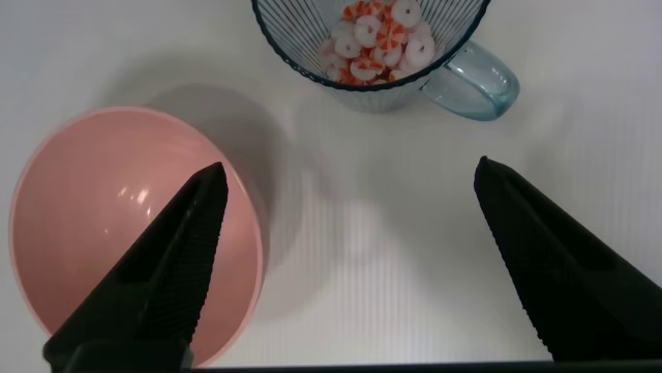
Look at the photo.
Question: what depth is the spot at pixel 522,29 at
[centimeters]
Answer: 20.8

Question: Camera-to-spot at pixel 264,191 range, in centimeters?
Answer: 24.2

Question: Please tell me the depth of the spot at pixel 461,196 as seen from the camera. [centimeters]
Answer: 22.1

Question: Say the depth of the spot at pixel 48,144. [centimeters]
Answer: 18.3

Question: How far does the camera sit from the spot at pixel 63,192, in centimeters?
Answer: 20.1

Question: The spot at pixel 22,322 — depth, in centimeters?
Answer: 28.4

